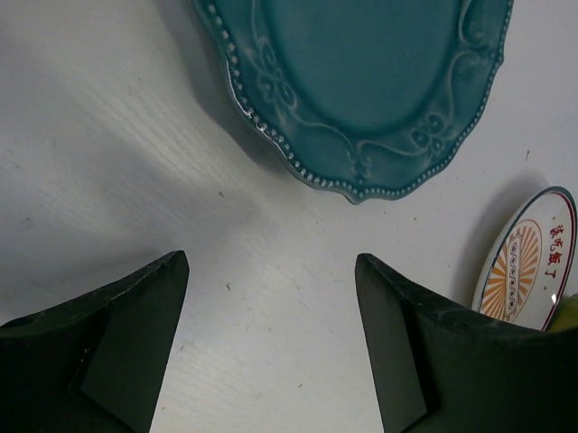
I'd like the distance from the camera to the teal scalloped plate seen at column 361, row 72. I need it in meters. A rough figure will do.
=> ~0.19m
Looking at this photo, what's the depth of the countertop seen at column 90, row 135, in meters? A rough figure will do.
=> ~0.13m
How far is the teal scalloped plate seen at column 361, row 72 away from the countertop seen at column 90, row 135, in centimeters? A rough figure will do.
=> ~13cm
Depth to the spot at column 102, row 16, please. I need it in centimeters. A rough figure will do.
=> ~12cm
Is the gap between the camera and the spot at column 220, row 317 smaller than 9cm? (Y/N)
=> N
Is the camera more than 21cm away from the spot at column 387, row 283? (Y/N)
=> N
